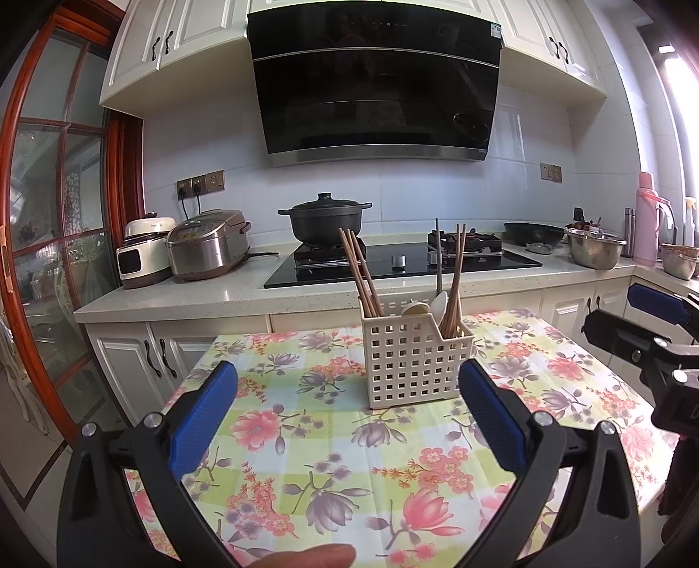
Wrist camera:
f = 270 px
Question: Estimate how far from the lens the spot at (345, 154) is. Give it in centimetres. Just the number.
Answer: 95.4

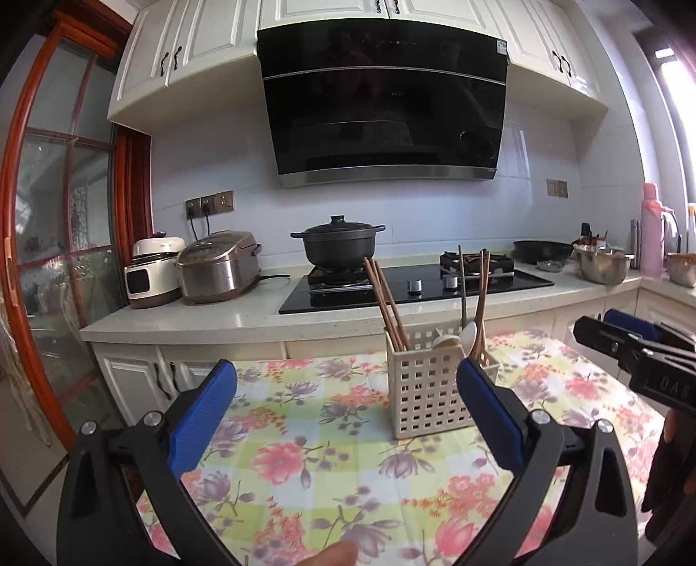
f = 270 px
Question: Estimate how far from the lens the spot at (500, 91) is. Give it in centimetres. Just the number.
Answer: 70.1

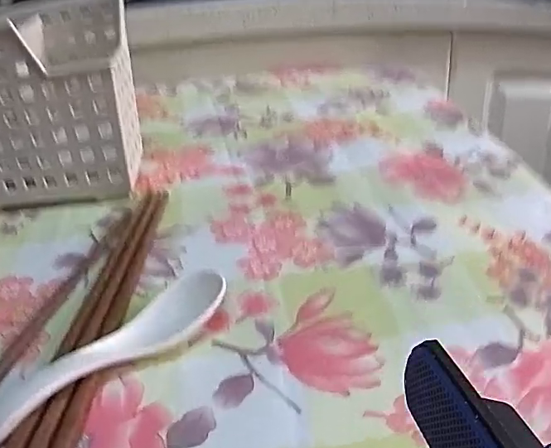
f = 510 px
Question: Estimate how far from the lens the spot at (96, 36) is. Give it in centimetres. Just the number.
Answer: 37.0

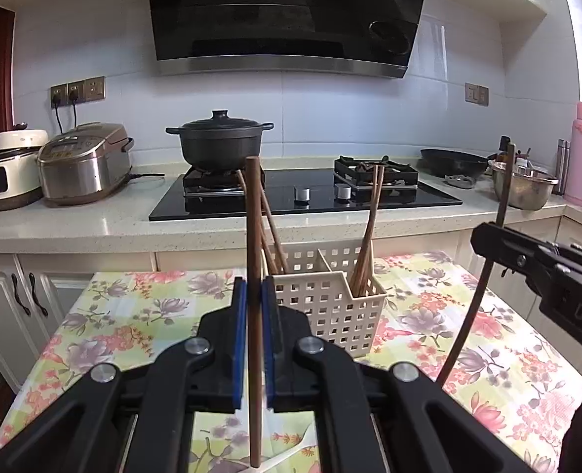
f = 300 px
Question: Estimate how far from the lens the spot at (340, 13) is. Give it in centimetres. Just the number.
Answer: 78.4

